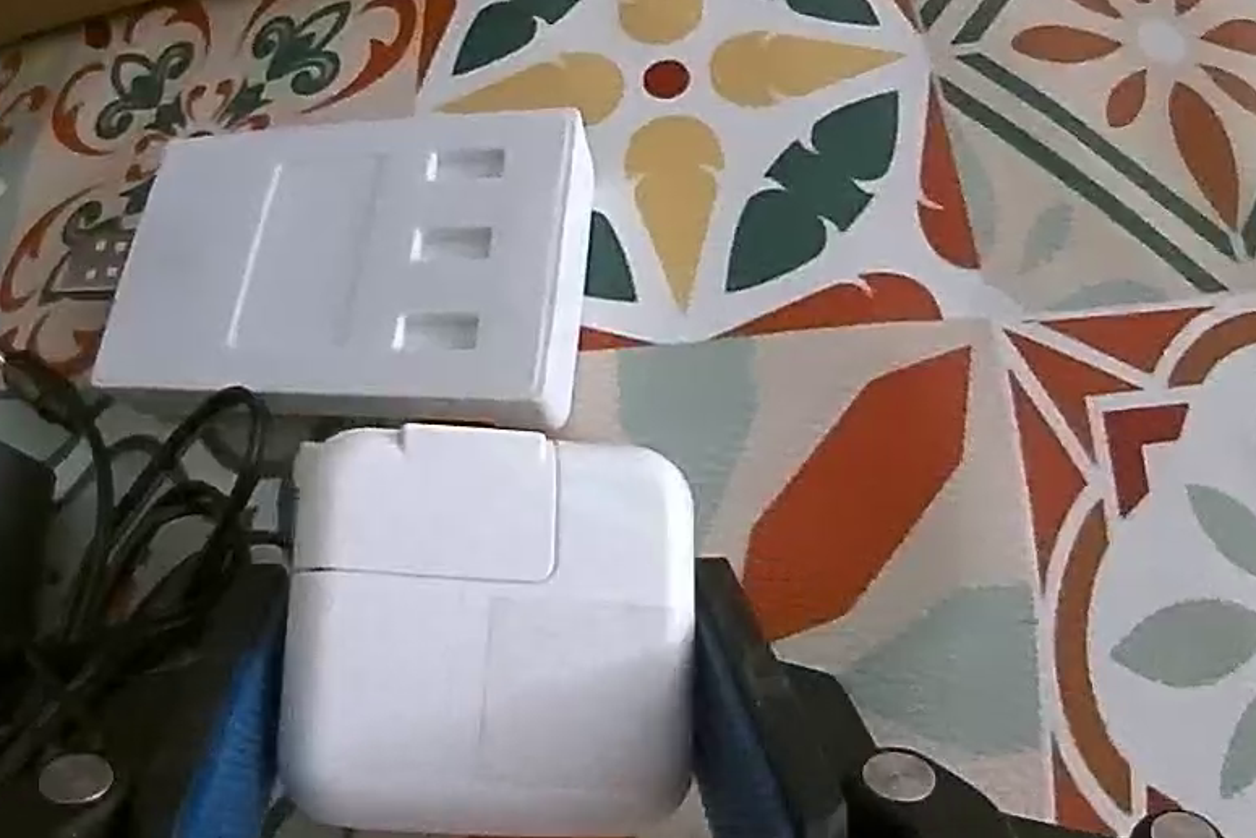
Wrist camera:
To set a cup down as far from the tiled-pattern cloth seen at (1175, 273) as possible, which side of the image should it go on, right or left?

Left

Does a rightward nudge carry the tiled-pattern cloth seen at (1175, 273) away from the centre or toward the centre of the image?

Away from the centre

